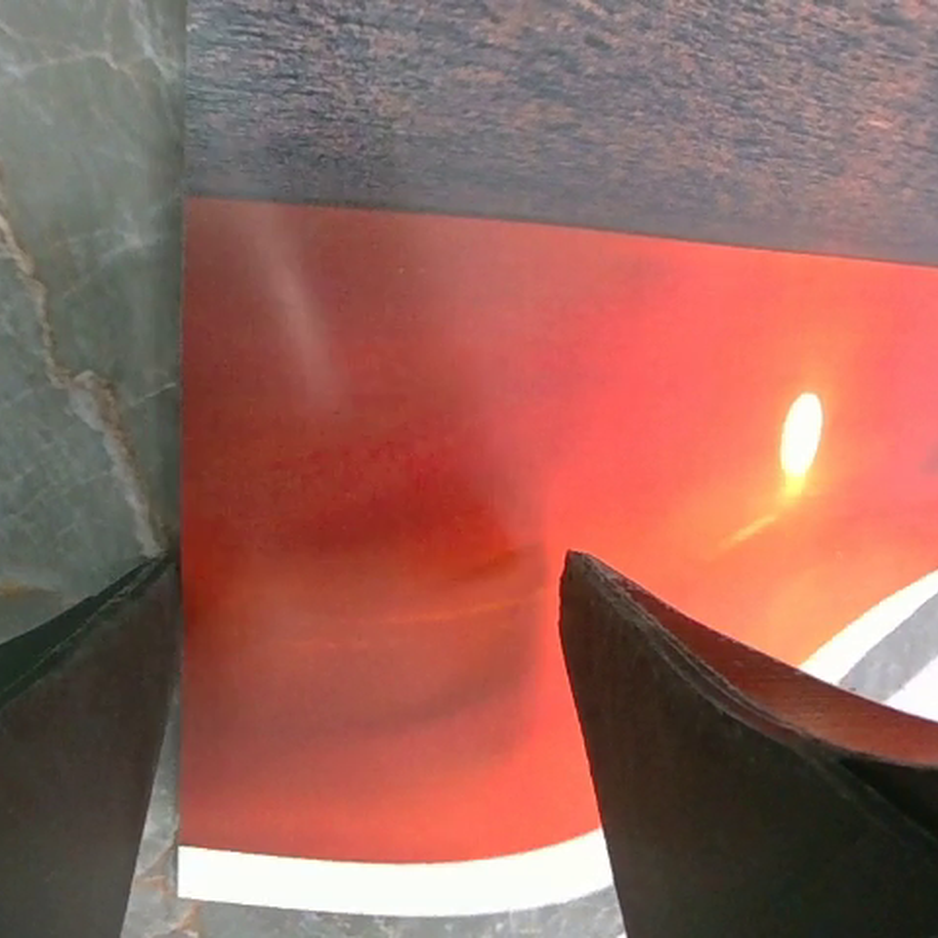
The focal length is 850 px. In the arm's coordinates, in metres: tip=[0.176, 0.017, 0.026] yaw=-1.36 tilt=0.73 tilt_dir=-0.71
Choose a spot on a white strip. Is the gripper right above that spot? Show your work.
White strip: at (329, 884)
Where the gripper would land: (315, 527)
Error right in the image ≈ -0.001 m
Error up in the image ≈ -0.104 m
Image right, in the arm's axes = (cos(yaw), sin(yaw)) = (cos(-1.36), sin(-1.36)) = (0.209, -0.978)
Image up, in the arm's axes = (-sin(yaw), cos(yaw)) = (0.978, 0.209)
Move = error right × image right + error up × image up = -0.001 × (0.209, -0.978) + (-0.104) × (0.978, 0.209) = (-0.102, -0.021) m
Target = tip + move = (0.176, 0.017) + (-0.102, -0.021) = (0.074, -0.004) m
Distance to move = √((-0.102)² + (-0.021)²) = 0.104 m
Lined up (within 0.02 m)? 0.104 ≥ 0.02, so no
